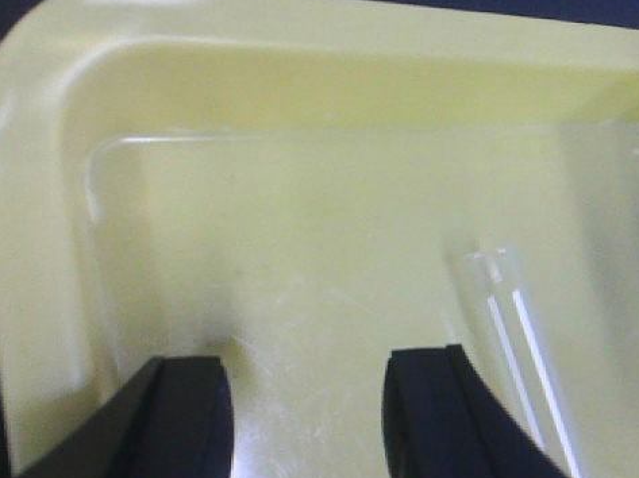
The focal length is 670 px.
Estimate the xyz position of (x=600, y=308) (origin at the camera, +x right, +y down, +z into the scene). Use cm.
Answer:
(10.1, 2.5, 24.4)

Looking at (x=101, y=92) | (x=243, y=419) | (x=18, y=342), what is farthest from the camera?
(x=243, y=419)

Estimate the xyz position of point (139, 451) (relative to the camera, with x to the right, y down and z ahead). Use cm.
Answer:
(-2.3, 2.7, 8.6)

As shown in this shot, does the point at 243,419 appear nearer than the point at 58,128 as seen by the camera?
No

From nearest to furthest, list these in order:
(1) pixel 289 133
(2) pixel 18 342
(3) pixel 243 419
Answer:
(2) pixel 18 342
(3) pixel 243 419
(1) pixel 289 133

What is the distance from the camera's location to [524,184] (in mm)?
234

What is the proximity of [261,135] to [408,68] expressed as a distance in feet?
0.14

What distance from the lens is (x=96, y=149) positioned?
0.513ft

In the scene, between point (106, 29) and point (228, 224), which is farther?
point (228, 224)

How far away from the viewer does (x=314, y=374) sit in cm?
18.0

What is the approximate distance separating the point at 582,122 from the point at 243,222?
0.15 m

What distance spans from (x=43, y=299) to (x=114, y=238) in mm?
37

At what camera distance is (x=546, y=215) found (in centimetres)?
23.8

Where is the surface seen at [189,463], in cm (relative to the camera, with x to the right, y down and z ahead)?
(-1.6, 2.8, 8.4)

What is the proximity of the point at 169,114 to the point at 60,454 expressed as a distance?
0.10 m

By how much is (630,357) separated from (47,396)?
0.681 ft

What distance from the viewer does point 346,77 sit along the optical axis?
0.17m

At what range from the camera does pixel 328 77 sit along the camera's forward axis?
0.560 feet

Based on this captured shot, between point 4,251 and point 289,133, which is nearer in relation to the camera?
point 4,251

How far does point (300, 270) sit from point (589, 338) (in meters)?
0.12

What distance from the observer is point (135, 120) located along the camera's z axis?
0.16 metres

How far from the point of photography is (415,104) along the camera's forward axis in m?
0.20

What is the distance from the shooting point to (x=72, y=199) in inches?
5.44
